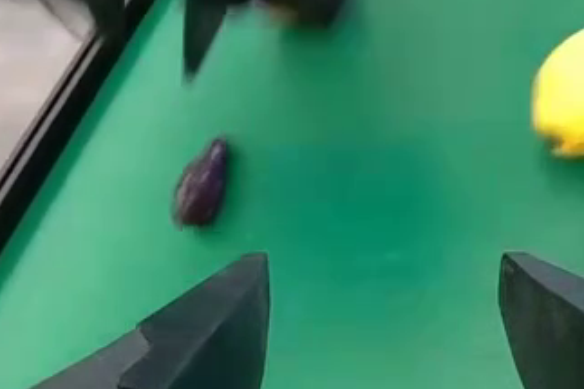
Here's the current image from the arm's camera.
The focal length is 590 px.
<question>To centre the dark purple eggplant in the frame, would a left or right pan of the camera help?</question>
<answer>Left.</answer>
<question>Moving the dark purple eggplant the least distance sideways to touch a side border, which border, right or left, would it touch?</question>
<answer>Left.</answer>
